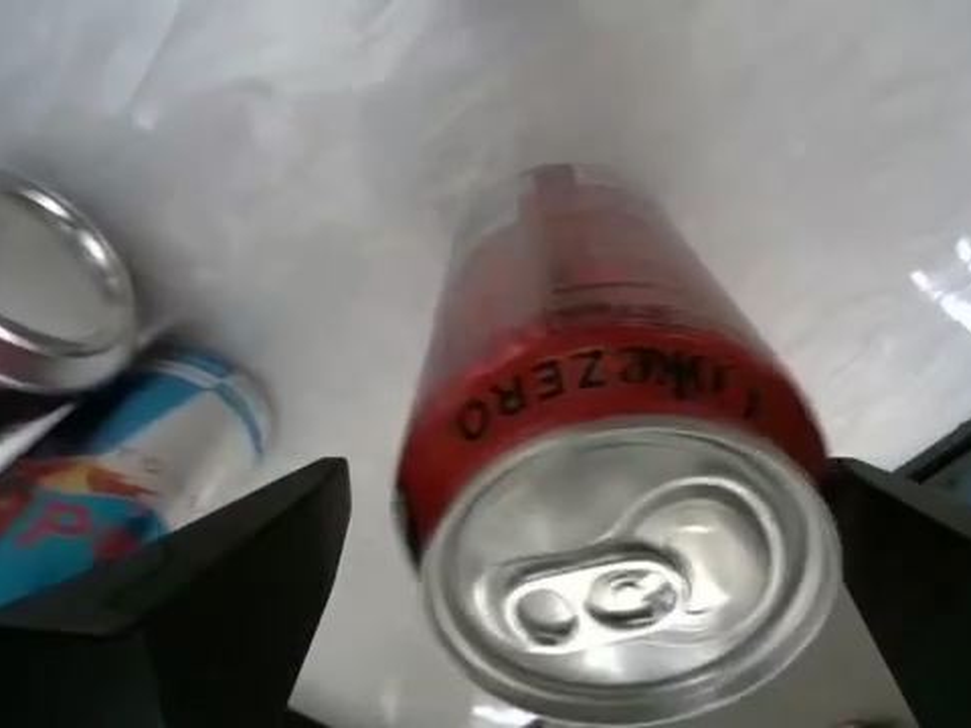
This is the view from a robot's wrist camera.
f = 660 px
Suppose both were swapped for identical balls at the same spots. Which ball would appear larger, the silver can located at (632, 565) or the blue can located at (160, 441)?

the silver can

Camera's-eye view: which sideways move, right or left, would risk hitting the blue can located at (160, 441)?

left

Suppose the blue can located at (160, 441) got nudged directly toward the silver can located at (632, 565). Would it move to the left or right in the image?

right

